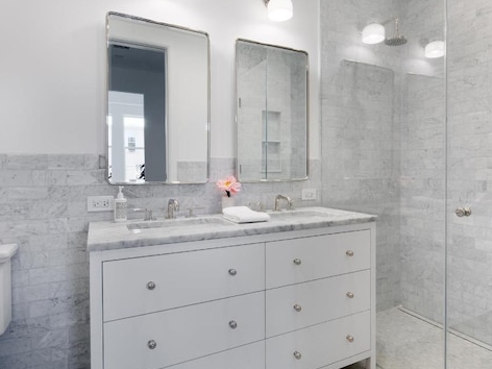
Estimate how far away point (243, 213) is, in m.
1.813
